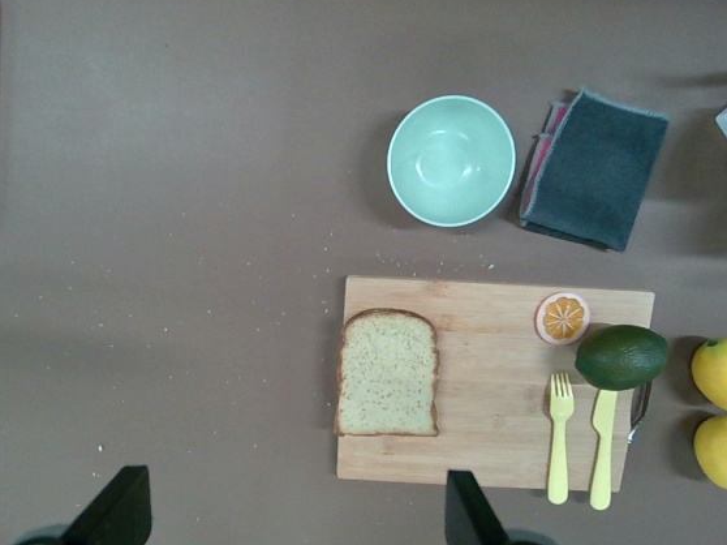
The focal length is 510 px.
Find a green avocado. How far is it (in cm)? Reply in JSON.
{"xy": [620, 357], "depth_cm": 48.5}
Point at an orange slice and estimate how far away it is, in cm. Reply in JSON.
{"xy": [562, 318], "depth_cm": 53.4}
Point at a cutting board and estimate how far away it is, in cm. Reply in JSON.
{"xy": [495, 364], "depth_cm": 55.0}
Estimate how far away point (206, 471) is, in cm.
60.3
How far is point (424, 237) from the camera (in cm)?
54.0
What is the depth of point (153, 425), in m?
0.593
